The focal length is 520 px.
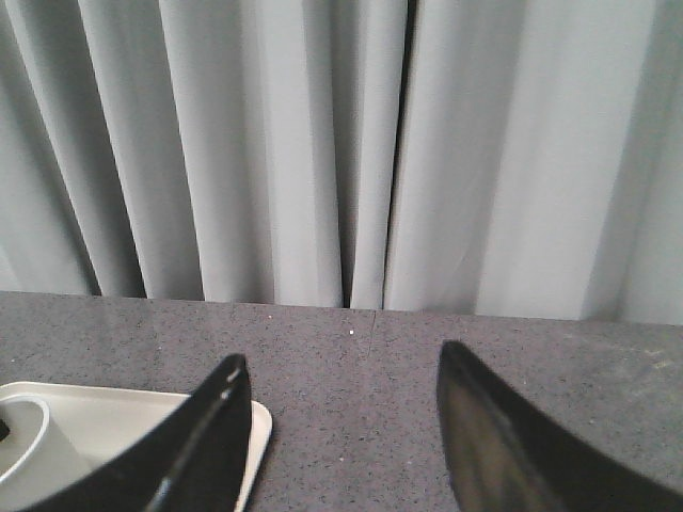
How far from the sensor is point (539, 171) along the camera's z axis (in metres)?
0.582

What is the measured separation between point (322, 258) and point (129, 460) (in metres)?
0.570

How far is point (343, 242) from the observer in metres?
0.654

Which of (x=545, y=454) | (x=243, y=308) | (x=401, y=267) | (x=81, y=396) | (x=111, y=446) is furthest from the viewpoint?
(x=243, y=308)

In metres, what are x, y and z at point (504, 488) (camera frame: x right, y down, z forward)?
(0.022, 0.033, 0.071)

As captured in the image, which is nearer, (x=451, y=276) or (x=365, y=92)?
(x=365, y=92)

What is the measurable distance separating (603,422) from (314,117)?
0.409 metres

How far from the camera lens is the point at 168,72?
0.601m

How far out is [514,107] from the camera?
567 mm

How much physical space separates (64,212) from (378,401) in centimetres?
47.5

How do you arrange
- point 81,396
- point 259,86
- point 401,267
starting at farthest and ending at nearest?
1. point 401,267
2. point 259,86
3. point 81,396

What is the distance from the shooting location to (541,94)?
0.549 m

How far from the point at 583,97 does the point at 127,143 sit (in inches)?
19.74

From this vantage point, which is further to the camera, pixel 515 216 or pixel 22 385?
pixel 515 216

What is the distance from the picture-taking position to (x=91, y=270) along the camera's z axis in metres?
0.730

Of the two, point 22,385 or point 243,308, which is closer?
point 22,385

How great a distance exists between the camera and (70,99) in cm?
61.6

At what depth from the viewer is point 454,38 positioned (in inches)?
20.17

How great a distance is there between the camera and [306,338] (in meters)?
0.618

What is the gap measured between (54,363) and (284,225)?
299mm

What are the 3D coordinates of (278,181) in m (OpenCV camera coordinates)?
(-0.071, -0.073, 0.621)

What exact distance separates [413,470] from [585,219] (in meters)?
0.328

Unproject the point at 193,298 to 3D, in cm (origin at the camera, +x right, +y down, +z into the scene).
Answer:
(-20.2, 7.6, 73.8)
